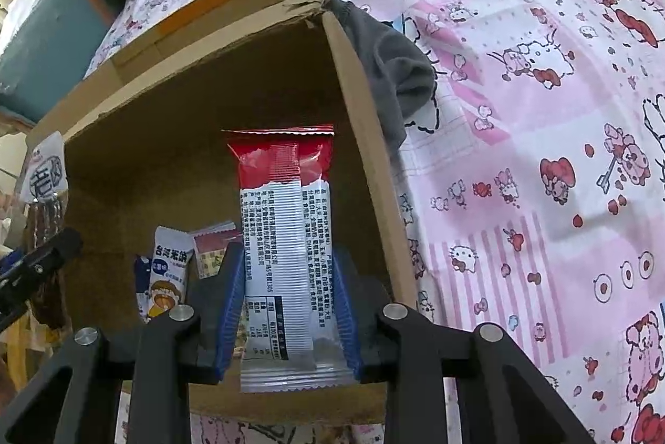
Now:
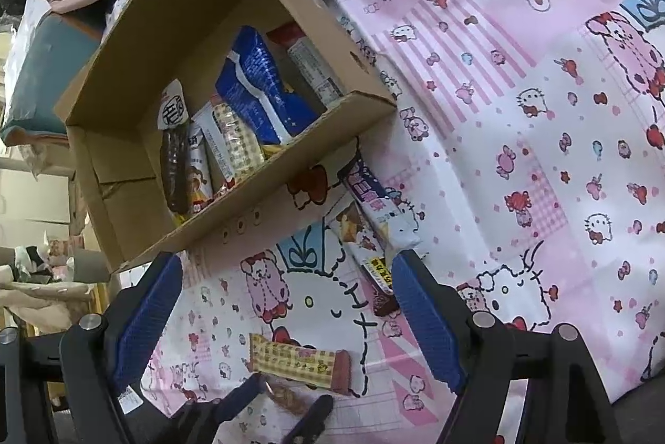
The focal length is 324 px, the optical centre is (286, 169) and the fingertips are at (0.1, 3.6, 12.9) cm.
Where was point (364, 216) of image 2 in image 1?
[350, 433]
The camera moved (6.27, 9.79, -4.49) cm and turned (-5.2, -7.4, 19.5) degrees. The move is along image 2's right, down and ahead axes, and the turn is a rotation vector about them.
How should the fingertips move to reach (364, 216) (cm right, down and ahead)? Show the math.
Same point in image 1: (350, 433)
Lens distortion: too large to triangulate
Estimated depth ≈ 20.3 cm
Right of the camera ≈ 5.1 cm
Down from the camera ≈ 3.0 cm
Offset = (right, down, depth) − fingertips = (5.1, 3.0, 20.3) − (0.1, 3.6, 12.9) = (5.0, -0.6, 7.4) cm
Is that point where the fingertips would close? no
